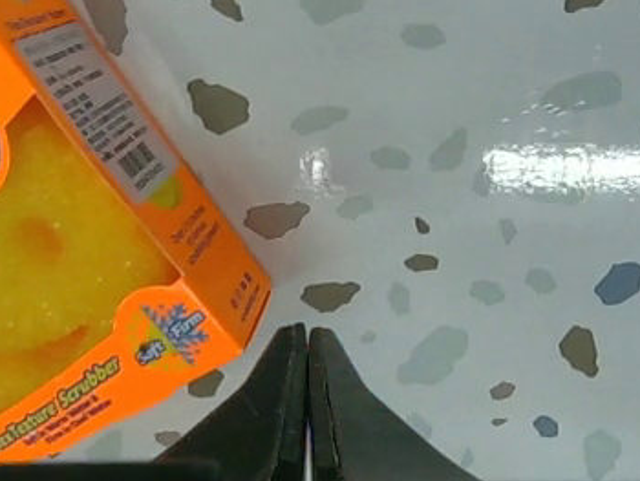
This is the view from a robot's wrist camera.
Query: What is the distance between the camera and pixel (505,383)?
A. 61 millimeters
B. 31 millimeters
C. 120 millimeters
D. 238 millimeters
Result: D
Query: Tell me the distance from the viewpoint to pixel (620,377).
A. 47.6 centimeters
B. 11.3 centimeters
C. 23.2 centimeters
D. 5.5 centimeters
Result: C
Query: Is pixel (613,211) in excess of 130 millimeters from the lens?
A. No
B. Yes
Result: B
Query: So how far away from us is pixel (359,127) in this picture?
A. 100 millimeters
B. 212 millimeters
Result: B
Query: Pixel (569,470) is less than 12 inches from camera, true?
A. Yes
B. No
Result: A
